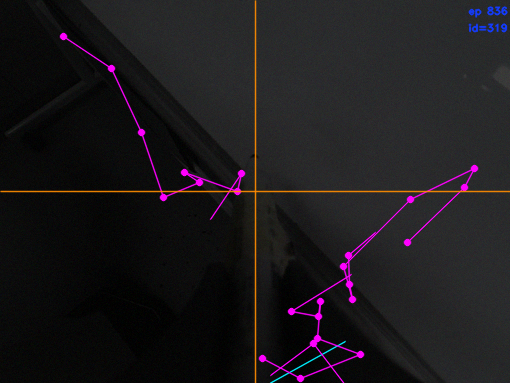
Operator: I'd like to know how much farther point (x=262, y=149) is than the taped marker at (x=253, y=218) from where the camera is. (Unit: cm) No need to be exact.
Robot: Approx. 14 centimeters
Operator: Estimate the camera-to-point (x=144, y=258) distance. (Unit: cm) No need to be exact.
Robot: Approx. 113 centimeters
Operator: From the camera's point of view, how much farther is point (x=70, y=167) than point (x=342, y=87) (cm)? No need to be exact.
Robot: Approx. 103 centimeters
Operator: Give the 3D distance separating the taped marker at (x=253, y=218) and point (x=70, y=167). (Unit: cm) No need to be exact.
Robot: Approx. 126 centimeters
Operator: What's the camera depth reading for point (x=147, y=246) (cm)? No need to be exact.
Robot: Approx. 114 centimeters
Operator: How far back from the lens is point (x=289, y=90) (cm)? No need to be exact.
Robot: Approx. 24 centimeters
